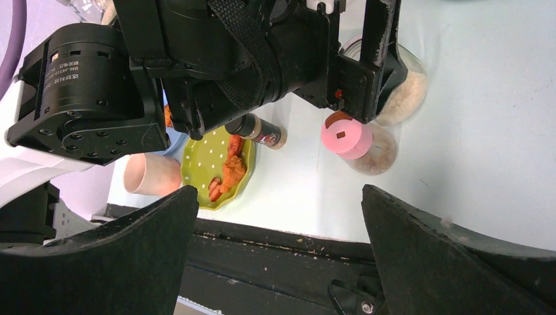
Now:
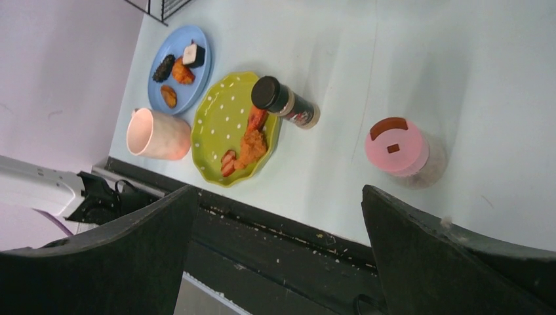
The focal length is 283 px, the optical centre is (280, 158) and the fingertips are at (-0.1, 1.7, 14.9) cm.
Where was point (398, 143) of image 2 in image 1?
[345, 130]
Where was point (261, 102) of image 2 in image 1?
[232, 129]
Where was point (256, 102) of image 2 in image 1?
[229, 130]
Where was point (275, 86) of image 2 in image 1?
[243, 115]
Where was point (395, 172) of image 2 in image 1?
[344, 153]
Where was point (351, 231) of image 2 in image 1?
[326, 230]
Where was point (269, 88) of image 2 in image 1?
[238, 117]
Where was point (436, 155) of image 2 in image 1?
[385, 147]
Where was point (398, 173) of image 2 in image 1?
[348, 155]
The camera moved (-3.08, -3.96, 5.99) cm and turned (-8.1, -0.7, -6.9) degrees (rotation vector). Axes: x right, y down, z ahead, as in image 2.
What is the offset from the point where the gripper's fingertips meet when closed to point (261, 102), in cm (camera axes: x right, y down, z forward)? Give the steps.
Same point in image 1: (232, 129)
Lens distortion: small
Without the rotation = (232, 129) rotated by (8.1, 0.7, 6.9) degrees = (241, 82)
Parallax in x = 241 − 261 = -20 px
Pixels from centre = 241 − 280 = -39 px
Depth = (focal length × move right − pixels from centre × move ahead) ÷ parallax = (283 × (-3.08) − (-39) × 5.99) ÷ (-20) = (-871.64 − (-233.61)) ÷ (-20) = -638.03 ÷ (-20) = 31.9 cm
Right of the camera = (x − centre x) × depth ÷ focal length = (261 − 280) × 31.9 ÷ 283 = -2.1 cm
Down from the camera = (y − centre y) × depth ÷ focal length = (102 − 158) × 31.9 ÷ 283 = -6.3 cm
From the fingertips = (right, down, depth) − fingertips = (-2.1, -6.3, 31.9) − (-0.1, 1.7, 14.9) = (-2.0, -8.0, 17.0) cm
Between the fingers? no
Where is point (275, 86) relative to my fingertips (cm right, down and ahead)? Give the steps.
Same point in image 1: (243, 115)
Lens distortion: small
Without the rotation = (243, 115) rotated by (8.1, 0.7, 6.9) degrees = (253, 69)
Parallax in x = 253 − 275 = -22 px
Pixels from centre = 253 − 280 = -27 px
Depth = (focal length × move right − pixels from centre × move ahead) ÷ parallax = (283 × (-3.08) − (-27) × 5.99) ÷ (-22) = (-871.64 − (-161.73)) ÷ (-22) = -709.91 ÷ (-22) = 32.3 cm
Right of the camera = (x − centre x) × depth ÷ focal length = (275 − 280) × 32.3 ÷ 283 = -0.6 cm
Down from the camera = (y − centre y) × depth ÷ focal length = (86 − 158) × 32.3 ÷ 283 = -8.2 cm
From the fingertips = (right, down, depth) − fingertips = (-0.6, -8.2, 32.3) − (-0.1, 1.7, 14.9) = (-0.5, -9.9, 17.4) cm
Between the fingers? no
